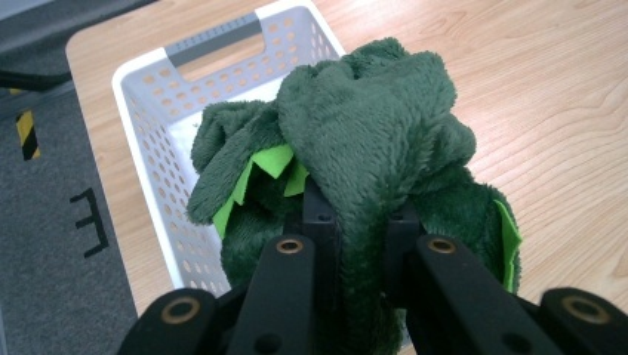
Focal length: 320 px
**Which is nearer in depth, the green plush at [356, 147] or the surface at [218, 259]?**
the green plush at [356, 147]

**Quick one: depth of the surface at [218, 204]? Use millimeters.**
100 millimeters

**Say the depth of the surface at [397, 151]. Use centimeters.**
8.0 centimeters

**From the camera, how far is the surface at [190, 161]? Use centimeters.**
29.9 centimeters

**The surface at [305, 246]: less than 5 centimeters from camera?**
no

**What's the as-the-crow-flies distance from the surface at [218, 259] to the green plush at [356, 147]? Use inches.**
8.7 inches

